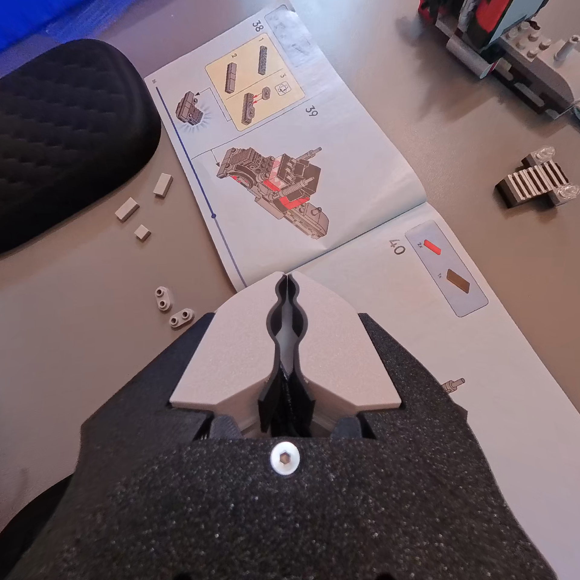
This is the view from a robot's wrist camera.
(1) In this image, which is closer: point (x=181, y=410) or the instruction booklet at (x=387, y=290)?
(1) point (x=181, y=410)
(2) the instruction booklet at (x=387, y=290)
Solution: 1
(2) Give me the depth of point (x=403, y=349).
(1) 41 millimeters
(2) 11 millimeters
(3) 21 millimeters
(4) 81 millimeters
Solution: 4
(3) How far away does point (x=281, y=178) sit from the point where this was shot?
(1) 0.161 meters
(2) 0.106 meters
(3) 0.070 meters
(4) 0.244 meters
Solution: 1
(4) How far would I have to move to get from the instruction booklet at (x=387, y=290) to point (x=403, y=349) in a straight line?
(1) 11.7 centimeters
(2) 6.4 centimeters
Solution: 2
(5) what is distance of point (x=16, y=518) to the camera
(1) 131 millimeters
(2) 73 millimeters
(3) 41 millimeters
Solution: 1
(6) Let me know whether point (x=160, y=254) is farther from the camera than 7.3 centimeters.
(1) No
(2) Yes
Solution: 2
